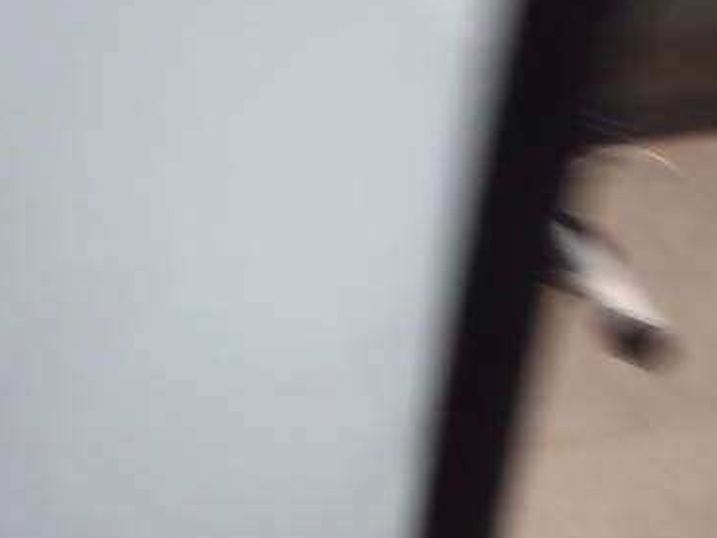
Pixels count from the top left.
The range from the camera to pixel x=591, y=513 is 132.7 cm.
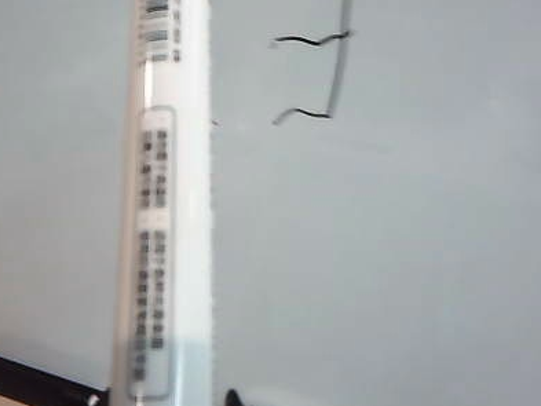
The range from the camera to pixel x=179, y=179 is 9.5 cm.
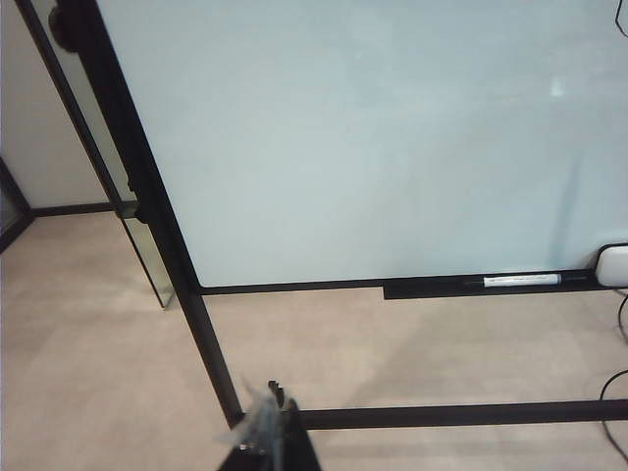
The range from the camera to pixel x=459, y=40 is 48.7 cm.
